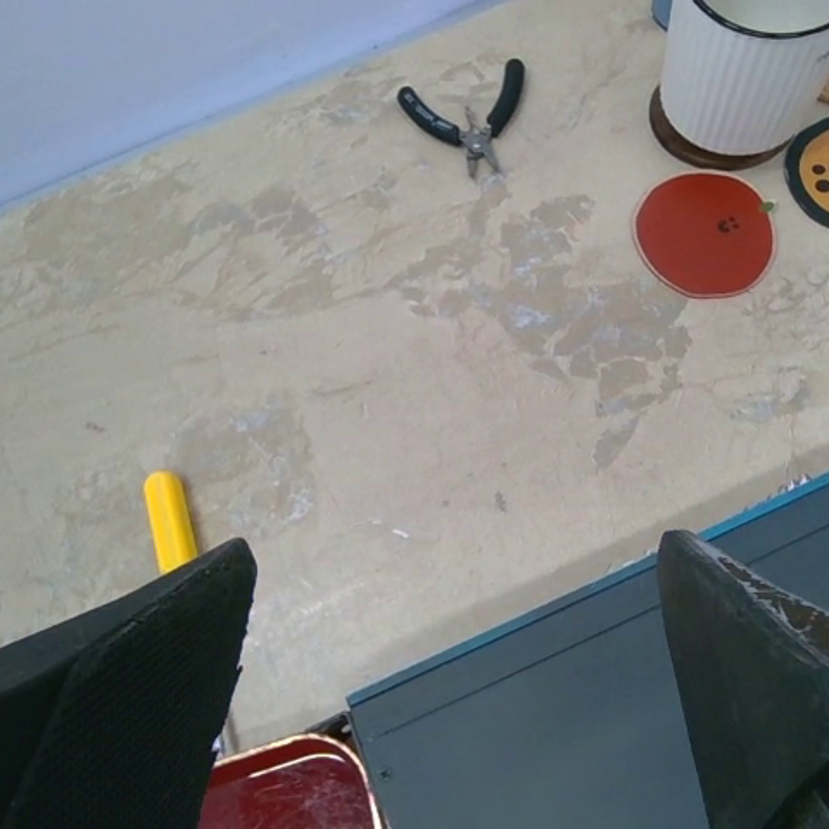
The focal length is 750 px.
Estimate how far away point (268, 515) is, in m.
0.390
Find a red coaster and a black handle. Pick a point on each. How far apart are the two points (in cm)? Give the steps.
Red coaster: pixel (705, 223), depth ≈ 43.1 cm
Black handle: pixel (436, 125), depth ≈ 47.0 cm
Gap across the image ≈ 17.6 cm
Depth gap = 47.0 − 43.1 = 3.9 cm
Straight-line distance = √(gap across the image² + depth gap²) = √(17.6² + 3.9²) = 18.0 cm
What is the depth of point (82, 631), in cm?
9.6
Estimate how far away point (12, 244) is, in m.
0.482
